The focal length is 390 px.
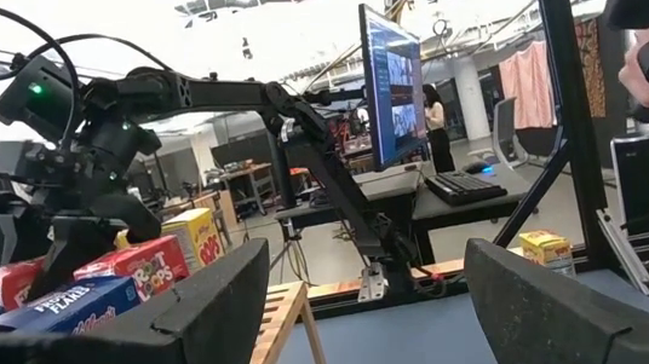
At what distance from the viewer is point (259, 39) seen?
4.87 metres

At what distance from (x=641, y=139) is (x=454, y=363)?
3.974 ft

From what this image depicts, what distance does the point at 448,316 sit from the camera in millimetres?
650

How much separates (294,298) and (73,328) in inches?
11.85

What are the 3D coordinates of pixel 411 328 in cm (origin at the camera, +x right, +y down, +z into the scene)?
(14.3, 24.2, 64.2)

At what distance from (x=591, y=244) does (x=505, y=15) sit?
498.9cm

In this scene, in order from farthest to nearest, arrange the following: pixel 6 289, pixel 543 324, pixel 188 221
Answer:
pixel 188 221, pixel 6 289, pixel 543 324

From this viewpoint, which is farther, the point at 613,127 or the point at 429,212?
the point at 613,127

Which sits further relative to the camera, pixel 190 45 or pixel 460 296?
pixel 190 45

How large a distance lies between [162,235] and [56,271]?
0.307ft

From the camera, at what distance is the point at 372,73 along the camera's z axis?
3.314ft

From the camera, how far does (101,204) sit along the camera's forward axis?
1.181 ft

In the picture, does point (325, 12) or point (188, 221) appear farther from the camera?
point (325, 12)

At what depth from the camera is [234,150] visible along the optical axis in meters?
5.71

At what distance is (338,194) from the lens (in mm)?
673

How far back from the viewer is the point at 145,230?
0.38 metres

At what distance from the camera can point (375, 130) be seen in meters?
1.03

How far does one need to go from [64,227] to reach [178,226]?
100 mm

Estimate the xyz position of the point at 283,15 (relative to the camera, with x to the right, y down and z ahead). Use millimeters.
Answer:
(-488, -2019, 4760)

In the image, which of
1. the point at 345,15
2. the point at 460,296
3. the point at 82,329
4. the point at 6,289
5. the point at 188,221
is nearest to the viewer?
the point at 82,329

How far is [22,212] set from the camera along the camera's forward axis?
0.37 metres

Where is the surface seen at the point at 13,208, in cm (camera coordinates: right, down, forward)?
(-29.6, 2.5, 37.7)

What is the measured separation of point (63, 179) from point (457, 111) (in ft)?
16.85
